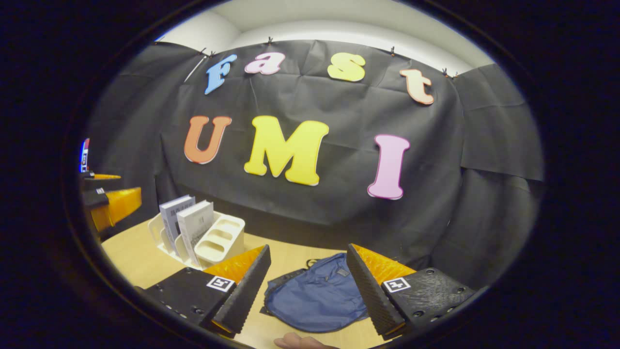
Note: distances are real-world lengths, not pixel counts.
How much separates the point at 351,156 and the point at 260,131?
432 millimetres

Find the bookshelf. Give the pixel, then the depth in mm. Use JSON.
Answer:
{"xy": [220, 237], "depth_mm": 466}

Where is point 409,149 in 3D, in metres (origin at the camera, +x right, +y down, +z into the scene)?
(0.462, -0.201, 0.587)

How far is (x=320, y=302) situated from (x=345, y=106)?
34.29 inches

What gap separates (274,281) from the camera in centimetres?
47.8

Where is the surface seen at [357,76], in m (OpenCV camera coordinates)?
(0.251, -0.626, 0.572)

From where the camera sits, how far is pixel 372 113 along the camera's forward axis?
59.9 cm

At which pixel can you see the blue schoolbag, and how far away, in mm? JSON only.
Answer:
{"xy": [317, 298], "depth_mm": 402}

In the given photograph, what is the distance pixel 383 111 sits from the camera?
588 millimetres

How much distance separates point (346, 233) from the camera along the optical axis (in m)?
0.691

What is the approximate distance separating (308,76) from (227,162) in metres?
0.636

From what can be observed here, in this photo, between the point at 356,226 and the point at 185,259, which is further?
the point at 356,226

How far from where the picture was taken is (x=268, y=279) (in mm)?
487

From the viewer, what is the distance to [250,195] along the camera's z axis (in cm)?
71.8

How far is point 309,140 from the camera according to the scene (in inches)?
25.72

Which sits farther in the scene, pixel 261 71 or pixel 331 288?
pixel 261 71

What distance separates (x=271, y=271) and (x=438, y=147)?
0.985m

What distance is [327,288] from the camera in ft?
1.491

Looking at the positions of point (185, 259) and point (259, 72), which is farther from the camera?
point (259, 72)
